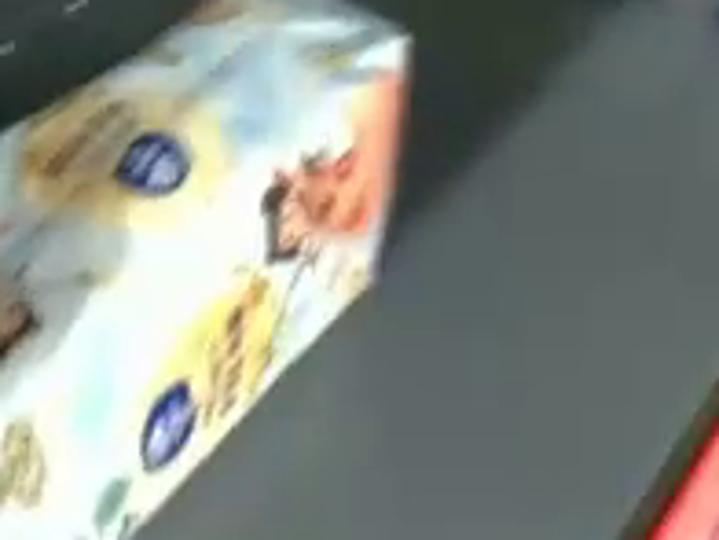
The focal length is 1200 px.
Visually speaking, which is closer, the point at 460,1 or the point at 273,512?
the point at 273,512

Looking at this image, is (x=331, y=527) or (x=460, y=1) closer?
(x=331, y=527)

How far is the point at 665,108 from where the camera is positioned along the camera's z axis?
587 mm

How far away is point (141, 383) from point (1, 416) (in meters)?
0.051

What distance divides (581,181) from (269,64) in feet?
0.671

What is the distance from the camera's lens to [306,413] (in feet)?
1.367

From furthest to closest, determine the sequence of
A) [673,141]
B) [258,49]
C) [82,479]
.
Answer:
[673,141], [258,49], [82,479]

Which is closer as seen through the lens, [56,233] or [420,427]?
[56,233]

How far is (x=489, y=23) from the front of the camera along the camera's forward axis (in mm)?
627

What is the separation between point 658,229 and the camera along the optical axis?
51.5 cm

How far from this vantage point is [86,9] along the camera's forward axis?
51.2 centimetres

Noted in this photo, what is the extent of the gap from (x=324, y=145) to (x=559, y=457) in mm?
138

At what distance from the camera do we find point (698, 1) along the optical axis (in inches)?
25.43

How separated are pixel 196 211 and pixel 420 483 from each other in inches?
5.19

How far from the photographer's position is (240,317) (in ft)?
1.170

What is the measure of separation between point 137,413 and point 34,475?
40mm

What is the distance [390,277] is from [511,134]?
0.385 feet

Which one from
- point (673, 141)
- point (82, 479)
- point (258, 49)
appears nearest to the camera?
point (82, 479)

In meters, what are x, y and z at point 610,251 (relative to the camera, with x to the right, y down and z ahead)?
(0.102, -0.006, 0.502)

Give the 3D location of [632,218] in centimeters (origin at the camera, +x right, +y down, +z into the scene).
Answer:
(11.4, -2.0, 51.8)

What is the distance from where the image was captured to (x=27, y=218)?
31.9cm

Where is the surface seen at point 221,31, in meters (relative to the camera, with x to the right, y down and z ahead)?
(-0.043, -0.073, 0.382)

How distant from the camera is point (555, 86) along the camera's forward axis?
1.938 feet
